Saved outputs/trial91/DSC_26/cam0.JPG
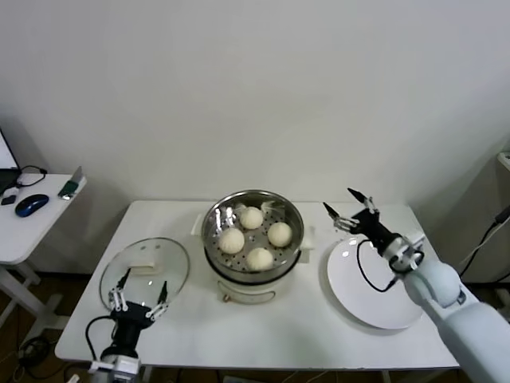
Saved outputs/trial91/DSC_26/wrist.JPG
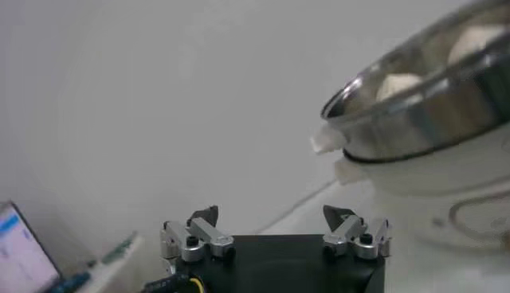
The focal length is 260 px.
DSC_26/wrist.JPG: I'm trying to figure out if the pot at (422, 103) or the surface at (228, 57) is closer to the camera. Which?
The pot at (422, 103)
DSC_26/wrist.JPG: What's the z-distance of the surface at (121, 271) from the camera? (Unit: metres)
0.765 metres
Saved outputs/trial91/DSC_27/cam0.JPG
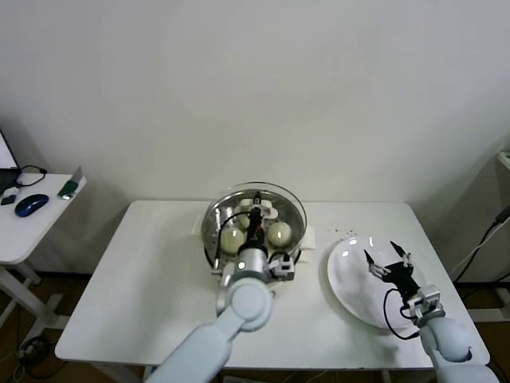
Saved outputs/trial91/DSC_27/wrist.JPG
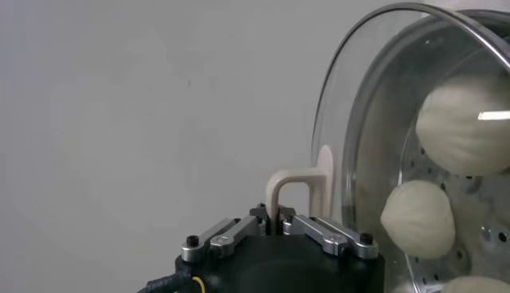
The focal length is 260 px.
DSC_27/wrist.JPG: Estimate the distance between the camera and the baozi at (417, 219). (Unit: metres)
0.244 metres
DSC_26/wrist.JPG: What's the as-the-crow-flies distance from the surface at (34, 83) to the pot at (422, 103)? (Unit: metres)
0.844 metres
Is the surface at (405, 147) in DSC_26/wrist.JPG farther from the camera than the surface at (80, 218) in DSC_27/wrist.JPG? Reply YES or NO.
NO
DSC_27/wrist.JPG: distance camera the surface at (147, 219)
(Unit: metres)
0.508 metres
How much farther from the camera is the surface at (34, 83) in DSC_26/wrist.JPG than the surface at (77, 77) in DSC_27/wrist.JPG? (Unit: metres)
0.173 metres
